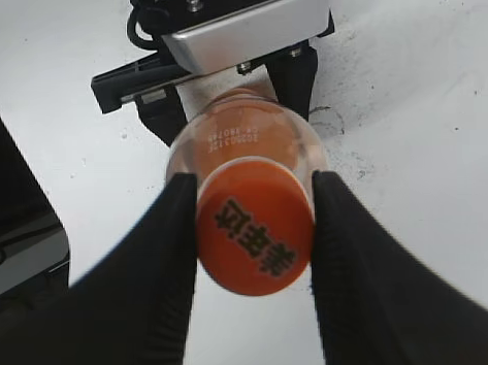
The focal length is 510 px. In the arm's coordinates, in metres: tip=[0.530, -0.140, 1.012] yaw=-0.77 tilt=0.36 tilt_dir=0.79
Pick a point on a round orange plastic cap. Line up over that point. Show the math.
Round orange plastic cap: pixel (256, 231)
Spot straight below the gripper: (256, 215)
Error right in the picture ≈ 0.000 m
Error up in the picture ≈ -0.001 m
Picture right, in the arm's axes = (cos(yaw), sin(yaw)) = (cos(-0.77), sin(-0.77)) = (0.718, -0.696)
Picture up, in the arm's axes = (-sin(yaw), cos(yaw)) = (0.696, 0.718)
Move = error right * picture right + error up * picture up = 0.000 * (0.718, -0.696) + (-0.001) * (0.696, 0.718) = (-0.001, -0.001) m
Goal = tip + move = (0.530, -0.140) + (-0.001, -0.001) = (0.529, -0.141) m
Distance to move = sqrt((-0.001)^2 + (-0.001)^2) = 0.001 m
Lined up before the move (within 0.02 m)? 0.001 < 0.02, so yes
